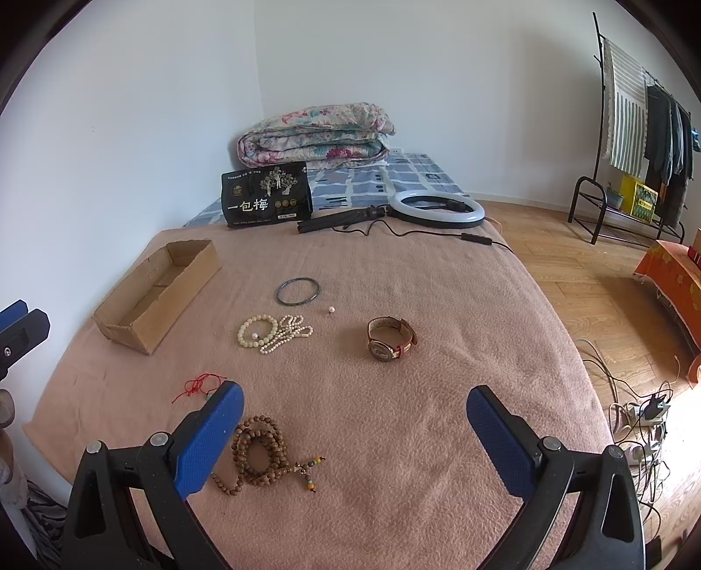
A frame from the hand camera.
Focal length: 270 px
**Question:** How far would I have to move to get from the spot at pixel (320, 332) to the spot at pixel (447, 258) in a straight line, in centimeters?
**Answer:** ~28.0 centimetres

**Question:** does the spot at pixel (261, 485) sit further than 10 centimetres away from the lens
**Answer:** yes

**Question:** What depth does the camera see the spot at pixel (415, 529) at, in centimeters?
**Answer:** ~16.6 centimetres

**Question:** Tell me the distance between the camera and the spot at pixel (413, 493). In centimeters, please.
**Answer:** ~19.4 centimetres

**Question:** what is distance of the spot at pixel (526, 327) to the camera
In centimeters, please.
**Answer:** ~32.9 centimetres

